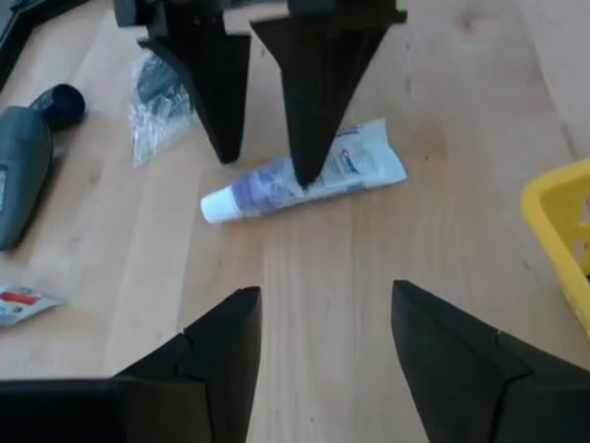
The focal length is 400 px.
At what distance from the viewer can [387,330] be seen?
6.48 inches

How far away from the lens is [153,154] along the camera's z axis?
27.5 centimetres

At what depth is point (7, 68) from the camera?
44.9 cm

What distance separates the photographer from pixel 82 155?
312 millimetres

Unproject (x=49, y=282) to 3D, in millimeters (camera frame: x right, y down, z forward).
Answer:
(-164, 41, 262)

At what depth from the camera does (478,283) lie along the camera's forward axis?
158 millimetres

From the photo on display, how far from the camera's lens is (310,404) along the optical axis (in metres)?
0.16

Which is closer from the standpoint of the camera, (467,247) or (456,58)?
(467,247)

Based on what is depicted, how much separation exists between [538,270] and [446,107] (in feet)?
0.30

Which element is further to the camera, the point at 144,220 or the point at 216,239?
the point at 144,220

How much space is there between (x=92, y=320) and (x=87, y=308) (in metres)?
0.01

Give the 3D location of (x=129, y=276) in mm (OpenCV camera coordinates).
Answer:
(-98, 33, 234)

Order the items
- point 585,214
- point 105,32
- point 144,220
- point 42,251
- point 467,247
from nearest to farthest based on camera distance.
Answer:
point 585,214 < point 467,247 < point 144,220 < point 42,251 < point 105,32

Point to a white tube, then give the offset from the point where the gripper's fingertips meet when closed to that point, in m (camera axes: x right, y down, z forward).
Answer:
[352, 167], offset (0.020, -0.047, 0.088)

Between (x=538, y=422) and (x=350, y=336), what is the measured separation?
11.9 centimetres

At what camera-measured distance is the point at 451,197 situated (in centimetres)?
17.8

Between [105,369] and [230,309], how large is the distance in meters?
0.17

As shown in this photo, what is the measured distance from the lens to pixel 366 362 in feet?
0.53
